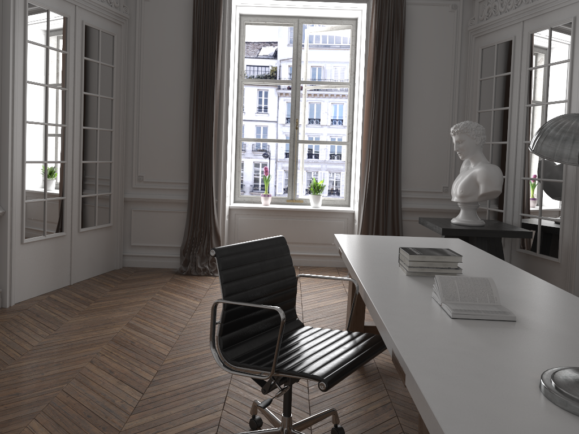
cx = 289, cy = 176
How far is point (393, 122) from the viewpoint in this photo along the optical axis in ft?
17.7

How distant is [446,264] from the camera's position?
238cm

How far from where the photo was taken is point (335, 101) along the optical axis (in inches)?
356

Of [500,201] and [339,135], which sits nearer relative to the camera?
[500,201]

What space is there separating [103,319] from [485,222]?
3.40m

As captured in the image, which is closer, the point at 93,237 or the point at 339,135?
the point at 93,237

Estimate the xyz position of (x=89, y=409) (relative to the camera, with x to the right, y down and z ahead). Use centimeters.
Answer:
(-100, 116, 249)

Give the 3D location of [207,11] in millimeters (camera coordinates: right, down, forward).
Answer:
(-882, -1788, 5398)

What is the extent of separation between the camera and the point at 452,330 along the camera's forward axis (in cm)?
163

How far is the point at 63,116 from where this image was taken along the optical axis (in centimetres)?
457

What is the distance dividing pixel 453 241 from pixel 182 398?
2023 millimetres

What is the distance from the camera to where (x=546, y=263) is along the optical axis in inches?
170

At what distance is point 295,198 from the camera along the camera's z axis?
6.23 meters

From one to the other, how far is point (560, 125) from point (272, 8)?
196 inches

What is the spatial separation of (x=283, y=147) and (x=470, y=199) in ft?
16.8

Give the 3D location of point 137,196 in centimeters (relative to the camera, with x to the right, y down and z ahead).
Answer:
(-168, 23, 553)

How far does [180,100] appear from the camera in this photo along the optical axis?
5.53 metres

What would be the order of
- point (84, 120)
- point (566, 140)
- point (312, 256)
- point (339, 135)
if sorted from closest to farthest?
point (566, 140) → point (84, 120) → point (312, 256) → point (339, 135)

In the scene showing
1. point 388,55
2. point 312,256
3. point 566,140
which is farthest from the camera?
point 312,256

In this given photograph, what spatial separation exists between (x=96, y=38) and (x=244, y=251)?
3.74 meters

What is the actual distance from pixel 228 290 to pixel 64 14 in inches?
144

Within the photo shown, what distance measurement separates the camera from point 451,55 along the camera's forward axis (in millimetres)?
5505

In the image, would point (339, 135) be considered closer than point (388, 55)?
No
